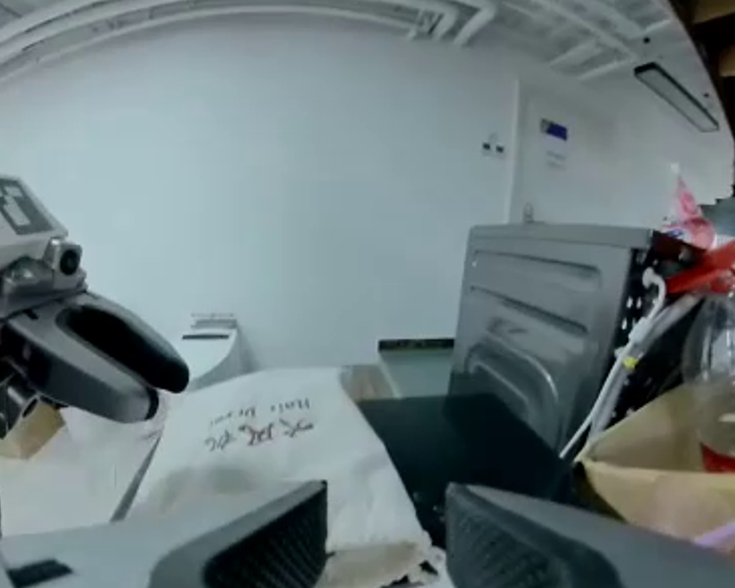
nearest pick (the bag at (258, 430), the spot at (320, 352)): bag at (258, 430)
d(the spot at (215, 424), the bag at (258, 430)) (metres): 0.05
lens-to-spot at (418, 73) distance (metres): 1.79
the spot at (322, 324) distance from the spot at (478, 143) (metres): 1.65
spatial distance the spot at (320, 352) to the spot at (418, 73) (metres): 1.99
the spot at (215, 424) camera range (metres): 0.27
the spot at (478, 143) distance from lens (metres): 1.95
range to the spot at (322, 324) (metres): 2.04
